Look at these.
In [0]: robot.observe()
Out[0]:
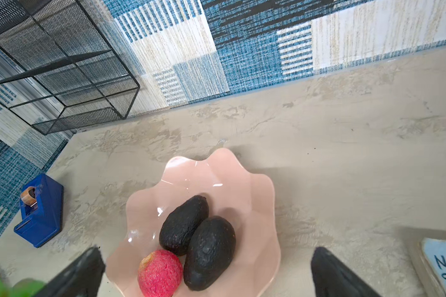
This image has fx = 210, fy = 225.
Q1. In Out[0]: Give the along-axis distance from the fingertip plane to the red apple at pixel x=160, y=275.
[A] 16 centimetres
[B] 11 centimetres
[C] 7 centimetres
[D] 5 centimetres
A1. [B]

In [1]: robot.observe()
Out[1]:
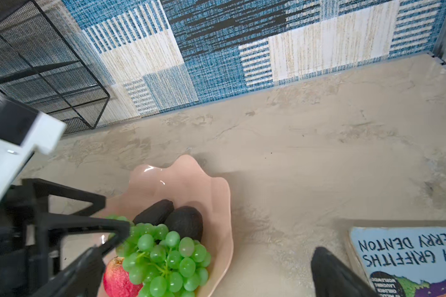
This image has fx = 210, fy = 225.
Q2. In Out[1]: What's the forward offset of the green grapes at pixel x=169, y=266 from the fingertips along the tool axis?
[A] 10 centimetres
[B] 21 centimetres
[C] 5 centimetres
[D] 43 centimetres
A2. [A]

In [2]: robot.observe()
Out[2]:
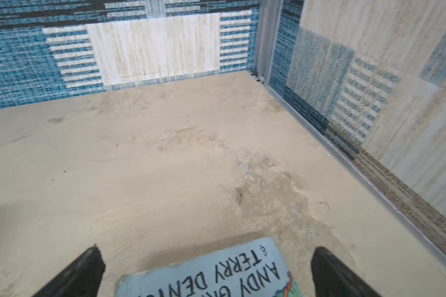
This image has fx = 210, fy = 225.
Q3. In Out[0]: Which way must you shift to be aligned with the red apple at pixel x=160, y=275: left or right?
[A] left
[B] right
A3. [A]

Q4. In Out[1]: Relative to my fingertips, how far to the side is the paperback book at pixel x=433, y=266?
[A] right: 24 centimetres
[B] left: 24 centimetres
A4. [A]

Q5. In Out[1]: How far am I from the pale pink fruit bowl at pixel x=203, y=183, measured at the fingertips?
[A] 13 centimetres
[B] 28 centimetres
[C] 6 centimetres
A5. [B]

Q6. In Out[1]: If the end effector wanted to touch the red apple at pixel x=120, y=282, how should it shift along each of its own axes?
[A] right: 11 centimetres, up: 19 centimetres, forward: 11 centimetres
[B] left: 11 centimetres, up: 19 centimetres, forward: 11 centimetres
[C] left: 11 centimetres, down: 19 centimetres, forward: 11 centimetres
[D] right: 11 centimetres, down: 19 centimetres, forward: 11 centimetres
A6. [C]

